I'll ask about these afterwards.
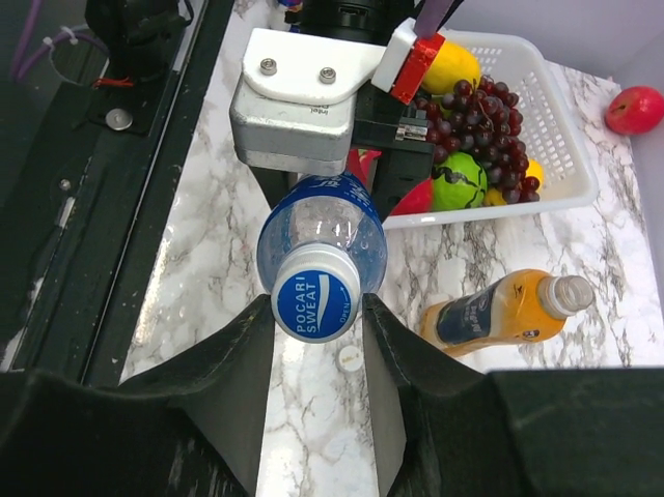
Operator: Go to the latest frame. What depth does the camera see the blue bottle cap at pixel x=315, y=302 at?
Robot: 13.5 cm
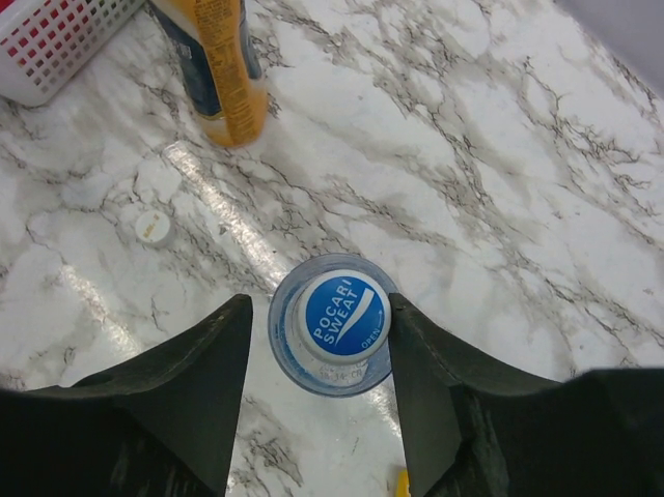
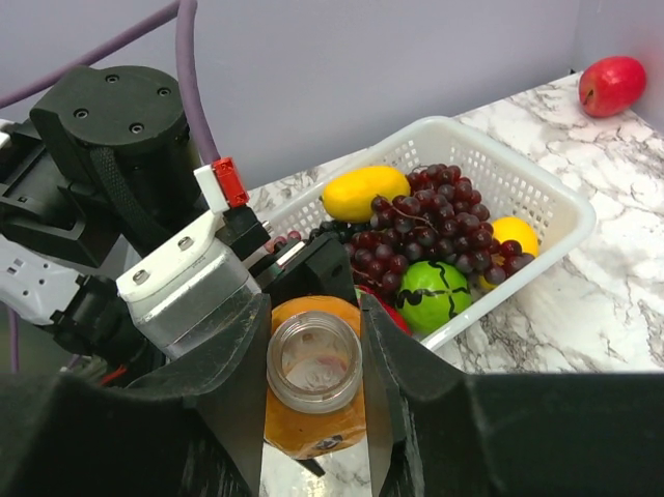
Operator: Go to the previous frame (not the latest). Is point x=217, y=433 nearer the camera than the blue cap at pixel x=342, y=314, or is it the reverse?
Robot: point x=217, y=433
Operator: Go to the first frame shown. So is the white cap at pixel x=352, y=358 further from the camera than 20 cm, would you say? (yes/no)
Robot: yes
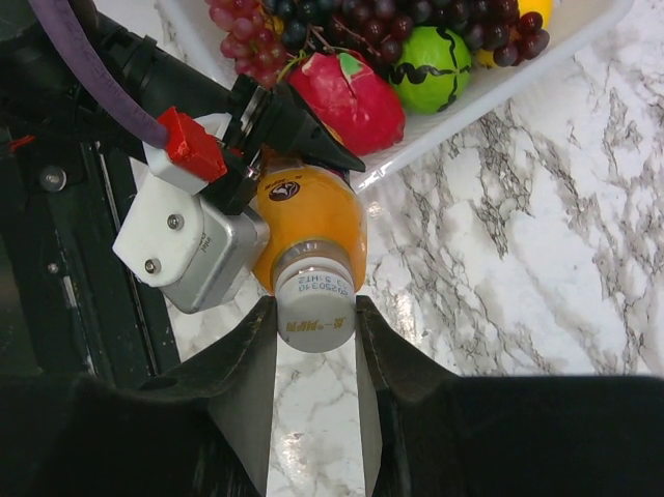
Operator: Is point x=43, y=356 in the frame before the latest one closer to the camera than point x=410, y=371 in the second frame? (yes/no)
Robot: no
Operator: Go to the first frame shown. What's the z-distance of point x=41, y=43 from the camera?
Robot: 49.9 cm
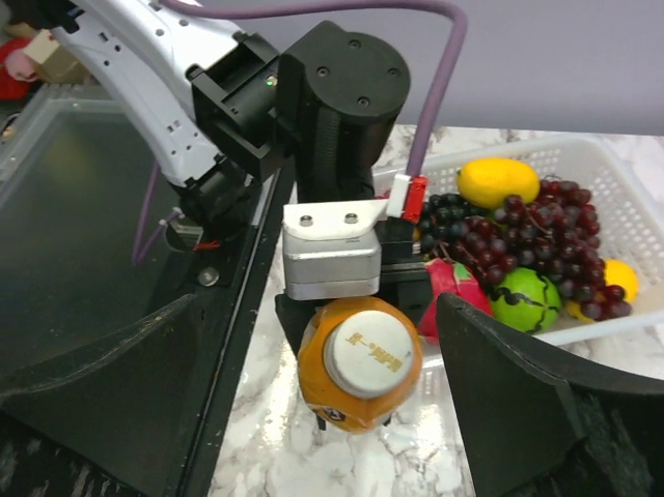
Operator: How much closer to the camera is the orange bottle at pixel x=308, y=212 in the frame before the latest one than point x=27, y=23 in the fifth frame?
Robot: 19.4 cm
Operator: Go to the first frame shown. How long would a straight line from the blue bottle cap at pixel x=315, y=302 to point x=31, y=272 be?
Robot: 41.2 cm
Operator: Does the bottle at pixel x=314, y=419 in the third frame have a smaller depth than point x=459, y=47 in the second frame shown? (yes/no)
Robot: yes
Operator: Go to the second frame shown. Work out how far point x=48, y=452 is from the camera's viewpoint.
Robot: 5.0 cm
